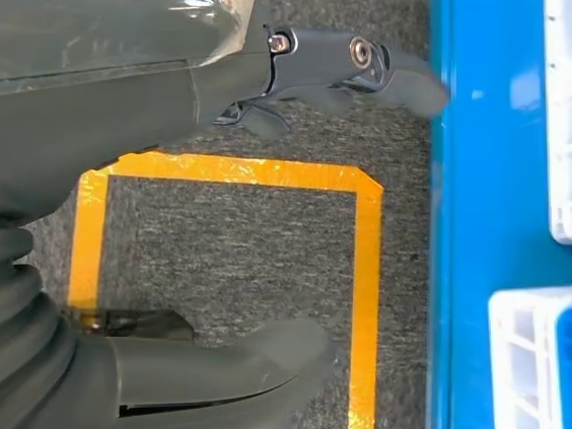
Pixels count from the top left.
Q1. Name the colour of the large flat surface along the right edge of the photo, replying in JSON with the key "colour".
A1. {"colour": "blue"}

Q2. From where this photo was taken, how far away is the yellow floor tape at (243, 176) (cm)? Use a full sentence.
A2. The yellow floor tape at (243, 176) sits 51.2 cm from the camera.

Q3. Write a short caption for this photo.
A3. Robot hand above a taped outline on carpet

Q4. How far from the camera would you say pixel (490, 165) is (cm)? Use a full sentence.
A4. The distance between the lens and pixel (490, 165) is 35.0 cm.

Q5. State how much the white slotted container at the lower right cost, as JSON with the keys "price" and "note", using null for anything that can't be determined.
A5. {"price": null, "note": "The price can't be told from the photo."}

